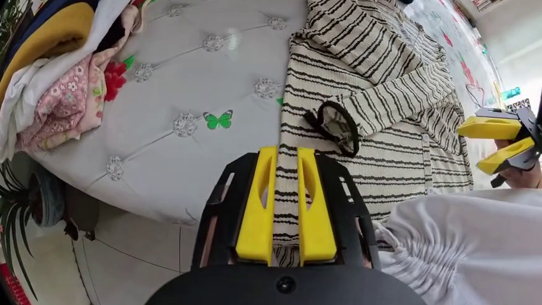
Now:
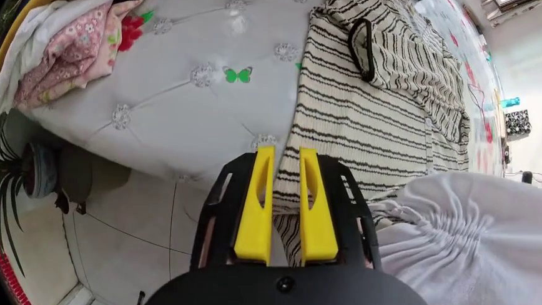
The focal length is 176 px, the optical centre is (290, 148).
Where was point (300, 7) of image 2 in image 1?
[279, 34]
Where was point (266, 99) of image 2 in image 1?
[249, 142]
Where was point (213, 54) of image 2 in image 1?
[194, 99]
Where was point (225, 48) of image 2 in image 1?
[205, 92]
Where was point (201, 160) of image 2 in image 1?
[191, 207]
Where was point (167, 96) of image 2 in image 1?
[153, 147]
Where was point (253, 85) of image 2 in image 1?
[234, 130]
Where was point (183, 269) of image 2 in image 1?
hidden
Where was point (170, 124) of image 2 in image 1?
[159, 174]
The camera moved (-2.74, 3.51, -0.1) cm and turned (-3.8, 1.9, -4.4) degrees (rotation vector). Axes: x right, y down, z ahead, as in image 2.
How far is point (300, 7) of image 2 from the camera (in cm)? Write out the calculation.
In image 1: (279, 34)
Lens distortion: too large to triangulate
Depth by eye ≈ 24.0 cm
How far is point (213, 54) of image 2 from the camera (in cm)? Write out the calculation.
In image 1: (194, 99)
Lens distortion: too large to triangulate
Depth by eye ≈ 19.5 cm
